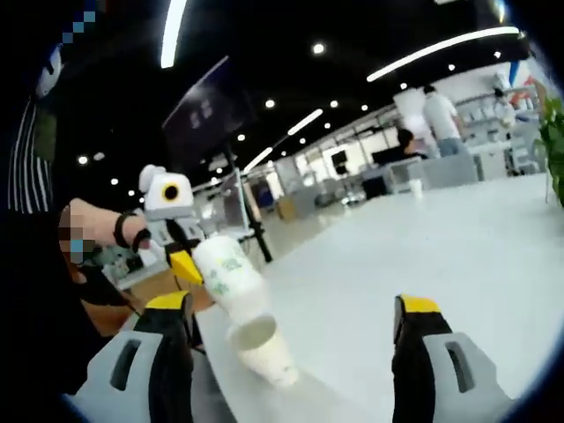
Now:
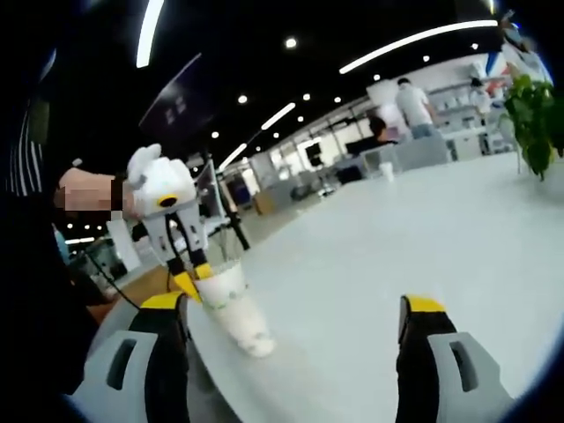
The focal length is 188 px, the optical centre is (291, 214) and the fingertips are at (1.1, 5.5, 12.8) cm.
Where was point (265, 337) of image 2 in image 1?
[290, 369]
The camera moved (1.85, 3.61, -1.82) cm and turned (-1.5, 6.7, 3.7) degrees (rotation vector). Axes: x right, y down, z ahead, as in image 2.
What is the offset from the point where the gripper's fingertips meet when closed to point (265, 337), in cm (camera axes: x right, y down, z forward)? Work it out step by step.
Same point in image 1: (290, 369)
Lens distortion: too large to triangulate
Depth: about 21.7 cm
Right of the camera: about -3.6 cm
Down from the camera: about 17.1 cm
Offset = (right, down, depth) - fingertips = (-3.6, 17.1, 21.7) - (1.1, 5.5, 12.8) = (-4.7, 11.6, 8.9) cm
Between the fingers? no
